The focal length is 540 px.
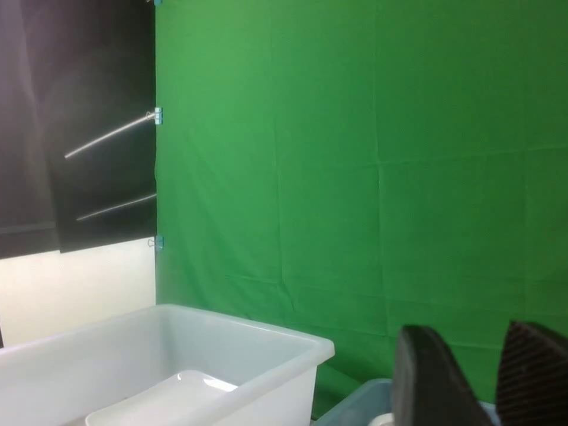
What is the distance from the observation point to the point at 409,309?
76.2cm

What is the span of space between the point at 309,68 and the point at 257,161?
0.580 ft

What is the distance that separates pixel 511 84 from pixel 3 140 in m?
1.099

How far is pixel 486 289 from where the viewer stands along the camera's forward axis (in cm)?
69.8

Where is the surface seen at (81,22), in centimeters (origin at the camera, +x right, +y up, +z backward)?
(-45.7, 43.1, -121.7)

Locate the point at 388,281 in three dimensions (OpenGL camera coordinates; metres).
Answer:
(0.151, -0.100, -0.778)

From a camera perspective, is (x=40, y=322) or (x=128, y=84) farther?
(x=40, y=322)

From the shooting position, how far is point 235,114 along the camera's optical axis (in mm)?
941

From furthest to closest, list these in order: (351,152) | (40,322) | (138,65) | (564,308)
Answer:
(40,322) → (138,65) → (351,152) → (564,308)

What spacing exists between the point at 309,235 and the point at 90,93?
27.01 inches

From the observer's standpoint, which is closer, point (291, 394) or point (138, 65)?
point (291, 394)

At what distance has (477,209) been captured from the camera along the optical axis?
0.697 meters

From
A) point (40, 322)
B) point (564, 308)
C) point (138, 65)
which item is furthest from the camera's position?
point (40, 322)

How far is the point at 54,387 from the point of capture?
843 millimetres

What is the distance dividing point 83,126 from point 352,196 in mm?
733

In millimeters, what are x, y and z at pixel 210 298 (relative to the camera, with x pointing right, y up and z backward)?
(-136, -160, -996)

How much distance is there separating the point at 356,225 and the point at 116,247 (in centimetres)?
70.6

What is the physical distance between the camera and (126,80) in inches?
47.66

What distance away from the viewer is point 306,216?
2.810 ft

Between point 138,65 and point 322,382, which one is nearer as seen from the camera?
point 322,382

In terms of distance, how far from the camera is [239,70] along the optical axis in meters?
0.930

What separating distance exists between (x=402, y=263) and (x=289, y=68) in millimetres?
358

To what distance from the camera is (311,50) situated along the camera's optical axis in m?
0.835
